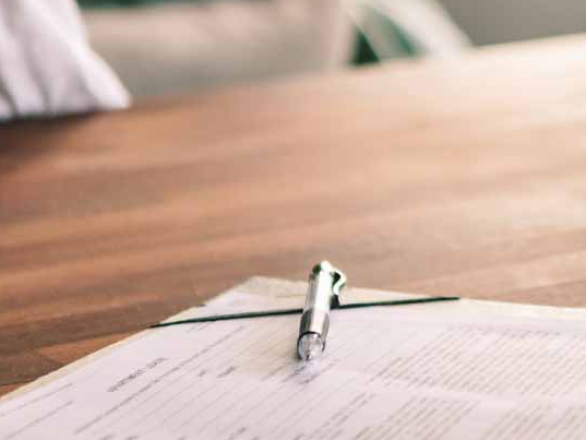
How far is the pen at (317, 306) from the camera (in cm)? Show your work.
Edges: (332, 263), (300, 363)
Actual size across the view ≈ 3.4 cm
Size in the image = √((332 − 300)² + (363 − 263)²) = 105 px
Focal length ≈ 3590 px
Distance from the camera = focal length × actual size ÷ size in the image = 3590 × 3.4 ÷ 105 = 116.2 cm
